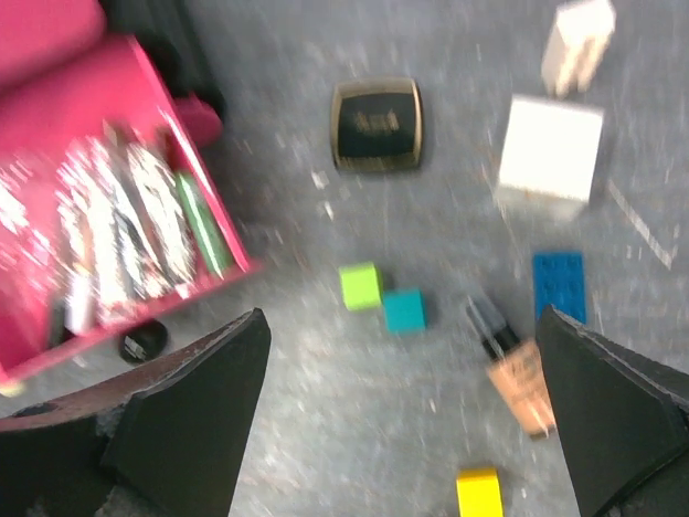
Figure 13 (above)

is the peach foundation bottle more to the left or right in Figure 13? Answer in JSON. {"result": "right"}
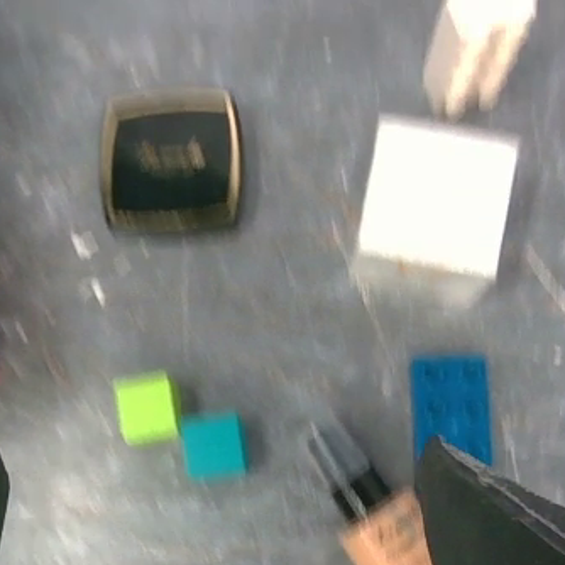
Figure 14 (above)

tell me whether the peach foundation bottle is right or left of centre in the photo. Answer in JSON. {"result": "right"}
